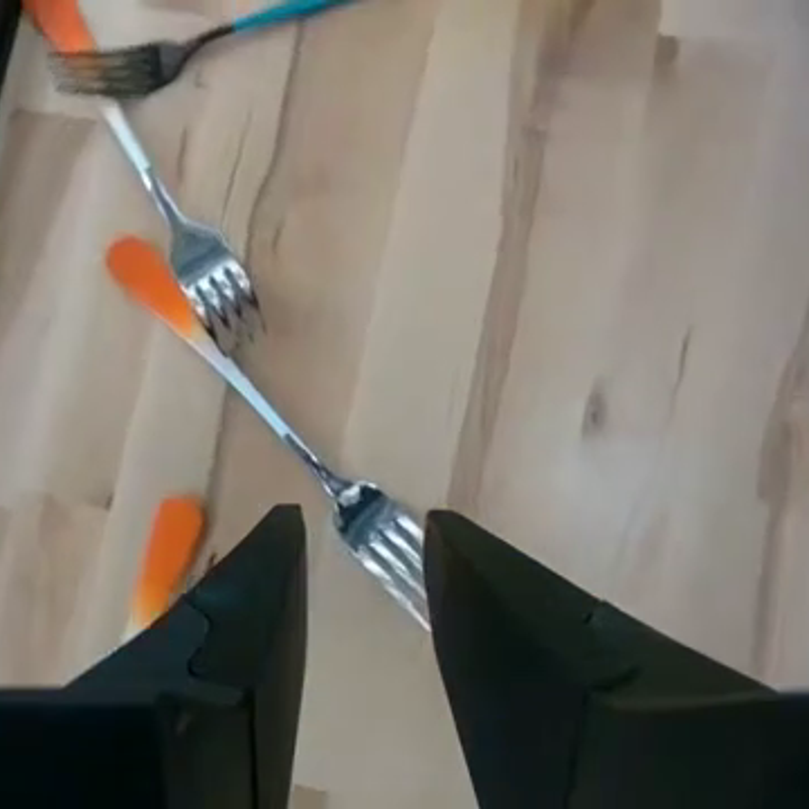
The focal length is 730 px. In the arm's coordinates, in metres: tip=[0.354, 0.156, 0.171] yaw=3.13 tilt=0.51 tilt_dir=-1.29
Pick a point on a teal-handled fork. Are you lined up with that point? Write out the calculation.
Teal-handled fork: pixel (122, 70)
Going straight down, the gripper lands at: (402, 523)
Gap right in the picture ≈ -0.115 m
Gap up in the picture ≈ 0.194 m
Picture right, in the arm's axes = (cos(yaw), sin(yaw)) = (cos(3.13), sin(3.13)) = (-1.000, 0.012)
Picture up, in the arm's axes = (-sin(yaw), cos(yaw)) = (-0.012, -1.000)
Move = gap right × picture right + gap up × picture up = -0.115 × (-1.000, 0.012) + 0.194 × (-0.012, -1.000) = (0.113, -0.195) m
Target = tip + move = (0.354, 0.156) + (0.113, -0.195) = (0.467, -0.039) m
Distance to move = √(0.113² + (-0.195)²) = 0.225 m
Lined up (within 0.02 m)? 0.225 ≥ 0.02, so no
